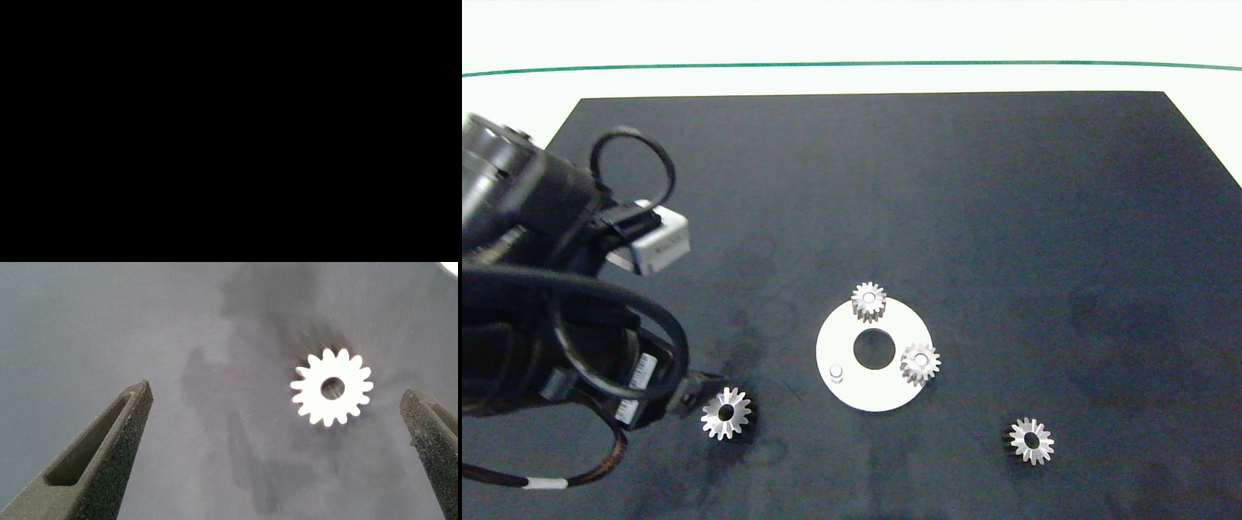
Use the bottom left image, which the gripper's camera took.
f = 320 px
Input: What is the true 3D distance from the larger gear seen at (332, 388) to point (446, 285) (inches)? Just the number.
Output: 3.8
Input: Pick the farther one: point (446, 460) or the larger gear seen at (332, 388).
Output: larger gear seen at (332, 388)
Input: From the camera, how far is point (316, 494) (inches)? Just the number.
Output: 10.0
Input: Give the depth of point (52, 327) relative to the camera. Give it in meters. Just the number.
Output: 0.227
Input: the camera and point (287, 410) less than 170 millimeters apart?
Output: no
